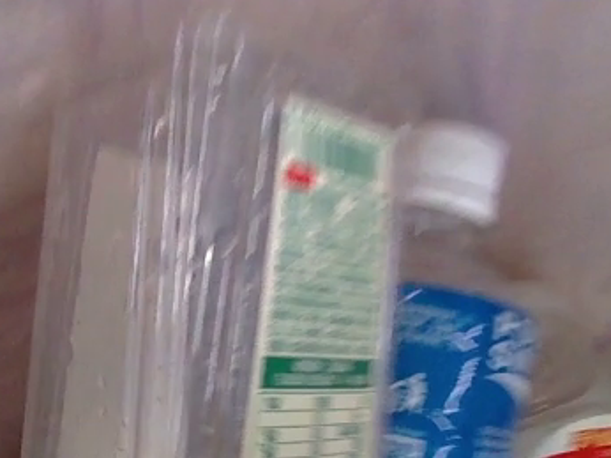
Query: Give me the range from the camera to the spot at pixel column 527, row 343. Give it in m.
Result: around 0.164 m
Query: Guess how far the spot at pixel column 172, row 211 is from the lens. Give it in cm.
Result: around 10.3 cm
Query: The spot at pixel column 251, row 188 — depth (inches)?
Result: around 4.2 in
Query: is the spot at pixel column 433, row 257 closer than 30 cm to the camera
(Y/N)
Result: Y
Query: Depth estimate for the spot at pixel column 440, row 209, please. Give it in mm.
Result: around 175 mm
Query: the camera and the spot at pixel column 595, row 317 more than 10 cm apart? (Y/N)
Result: Y
